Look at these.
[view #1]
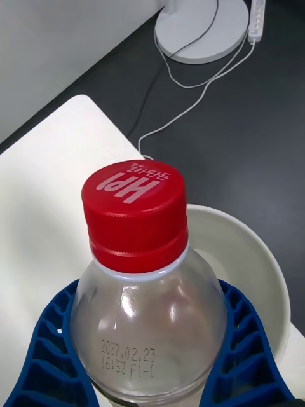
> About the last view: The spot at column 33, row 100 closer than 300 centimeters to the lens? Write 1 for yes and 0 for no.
1
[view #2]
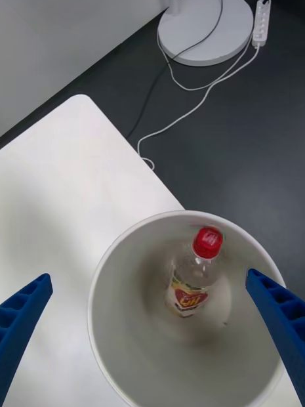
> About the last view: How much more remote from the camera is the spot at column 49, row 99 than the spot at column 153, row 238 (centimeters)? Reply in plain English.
The gap is 136 centimeters.
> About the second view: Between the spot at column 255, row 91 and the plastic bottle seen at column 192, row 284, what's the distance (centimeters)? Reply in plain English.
They're about 144 centimeters apart.
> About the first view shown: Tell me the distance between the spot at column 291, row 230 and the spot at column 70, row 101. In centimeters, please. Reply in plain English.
Around 108 centimeters.
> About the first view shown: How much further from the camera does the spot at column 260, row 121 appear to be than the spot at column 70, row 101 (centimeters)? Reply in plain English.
About 68 centimeters further away.
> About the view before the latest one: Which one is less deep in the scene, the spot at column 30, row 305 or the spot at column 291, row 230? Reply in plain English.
the spot at column 30, row 305
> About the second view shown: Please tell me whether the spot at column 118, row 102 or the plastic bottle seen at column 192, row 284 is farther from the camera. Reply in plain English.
The spot at column 118, row 102 is further.
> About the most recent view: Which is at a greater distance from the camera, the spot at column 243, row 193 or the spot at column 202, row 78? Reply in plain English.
the spot at column 202, row 78
